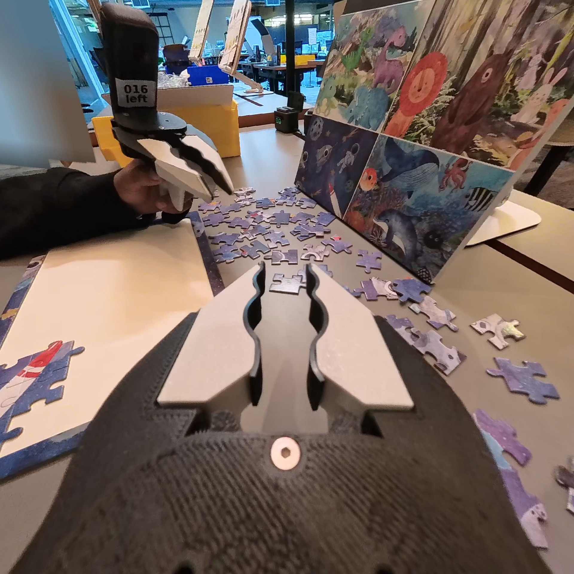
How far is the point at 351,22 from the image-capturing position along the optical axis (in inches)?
12.01

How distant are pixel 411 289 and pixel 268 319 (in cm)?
14.7

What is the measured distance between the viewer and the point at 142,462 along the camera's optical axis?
1.90 inches

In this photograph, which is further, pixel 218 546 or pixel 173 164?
pixel 173 164

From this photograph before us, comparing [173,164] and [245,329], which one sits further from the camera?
[173,164]

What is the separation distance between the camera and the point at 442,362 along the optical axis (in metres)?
0.189

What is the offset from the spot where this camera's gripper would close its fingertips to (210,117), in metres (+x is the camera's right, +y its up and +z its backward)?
(-0.160, 0.339, -0.348)

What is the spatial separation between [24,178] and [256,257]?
0.315 m

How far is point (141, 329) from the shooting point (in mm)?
223

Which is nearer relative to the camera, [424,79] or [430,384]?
[430,384]

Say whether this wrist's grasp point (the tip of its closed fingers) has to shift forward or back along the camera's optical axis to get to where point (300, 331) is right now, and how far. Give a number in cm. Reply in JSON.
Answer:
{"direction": "forward", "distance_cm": 6.3}

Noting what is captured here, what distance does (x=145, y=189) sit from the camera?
31.0 centimetres

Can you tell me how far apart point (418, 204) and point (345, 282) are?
0.360 feet

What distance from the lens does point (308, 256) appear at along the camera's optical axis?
29.4cm

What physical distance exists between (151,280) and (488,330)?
33.7 cm

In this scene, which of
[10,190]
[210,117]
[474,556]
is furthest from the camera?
[210,117]

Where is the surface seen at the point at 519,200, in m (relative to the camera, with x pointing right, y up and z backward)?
(0.361, 0.134, -0.373)

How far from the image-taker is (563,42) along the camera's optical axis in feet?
0.523

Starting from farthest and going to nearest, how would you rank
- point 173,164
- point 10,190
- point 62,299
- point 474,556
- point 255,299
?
point 10,190 > point 62,299 > point 173,164 > point 255,299 > point 474,556

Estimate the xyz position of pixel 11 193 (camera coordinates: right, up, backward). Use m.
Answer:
(-0.343, 0.116, -0.300)

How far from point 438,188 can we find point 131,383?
0.919 feet

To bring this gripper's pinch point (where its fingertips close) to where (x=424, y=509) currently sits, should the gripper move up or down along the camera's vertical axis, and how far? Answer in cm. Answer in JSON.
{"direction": "down", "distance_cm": 5.4}

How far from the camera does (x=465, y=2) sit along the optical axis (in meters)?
0.204

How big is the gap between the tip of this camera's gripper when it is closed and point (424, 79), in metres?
0.247

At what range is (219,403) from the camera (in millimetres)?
64

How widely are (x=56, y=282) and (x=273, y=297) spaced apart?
0.828ft

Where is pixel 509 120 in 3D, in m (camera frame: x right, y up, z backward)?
(0.171, 0.128, -0.185)
